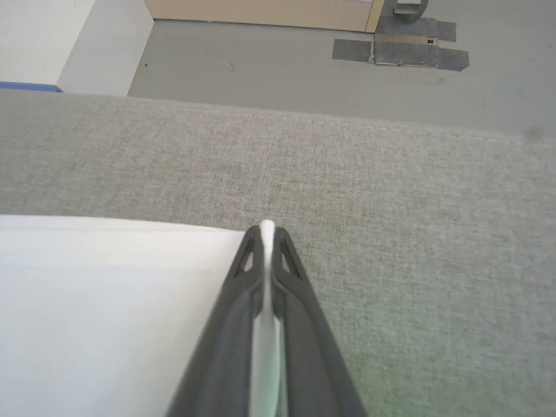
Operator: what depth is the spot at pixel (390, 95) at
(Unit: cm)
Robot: approx. 55.0 cm
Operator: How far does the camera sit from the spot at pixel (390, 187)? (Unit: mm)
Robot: approx. 115 mm
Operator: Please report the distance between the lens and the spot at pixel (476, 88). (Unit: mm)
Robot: approx. 553 mm
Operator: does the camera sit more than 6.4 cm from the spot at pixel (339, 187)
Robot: yes
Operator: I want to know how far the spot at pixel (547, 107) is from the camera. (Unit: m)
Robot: approx. 0.537 m
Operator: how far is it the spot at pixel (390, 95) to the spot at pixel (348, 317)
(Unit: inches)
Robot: approx. 21.9 in
